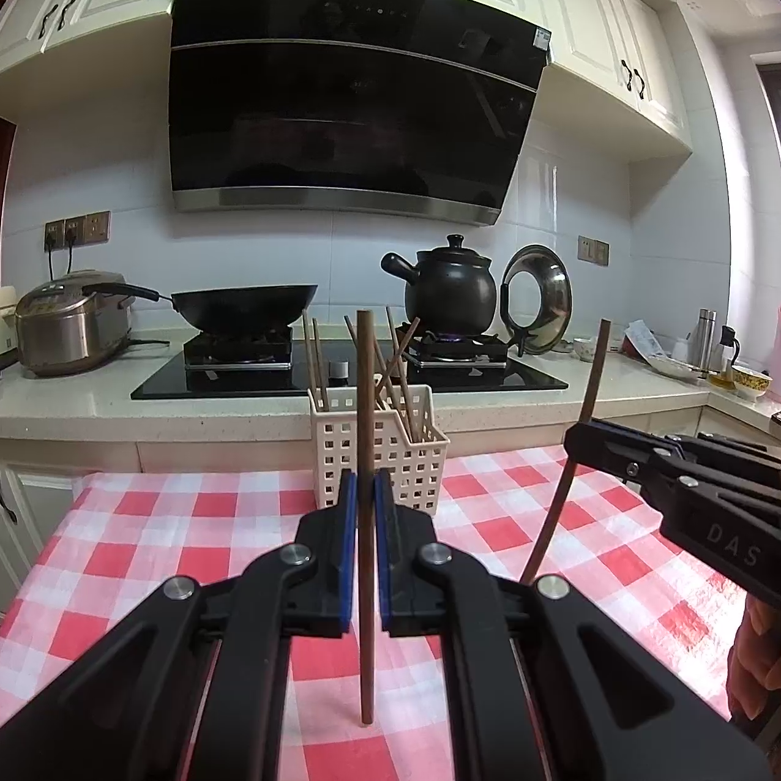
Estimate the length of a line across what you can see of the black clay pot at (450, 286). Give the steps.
True size ~ 19.4 cm
Edge pixels: (432, 249), (457, 336)
Size in pixels = sqrt((457 - 432)**2 + (336 - 249)**2) = 91 px
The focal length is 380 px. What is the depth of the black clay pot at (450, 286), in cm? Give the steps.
Distance = focal length * true size / size in pixels = 380 * 19.4 / 91 = 81.0 cm
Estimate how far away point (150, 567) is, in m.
0.314
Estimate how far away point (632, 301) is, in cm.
124.8
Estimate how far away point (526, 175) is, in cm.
105.3
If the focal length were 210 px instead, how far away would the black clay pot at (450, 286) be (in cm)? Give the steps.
Distance = focal length * true size / size in pixels = 210 * 19.4 / 91 = 44.8 cm
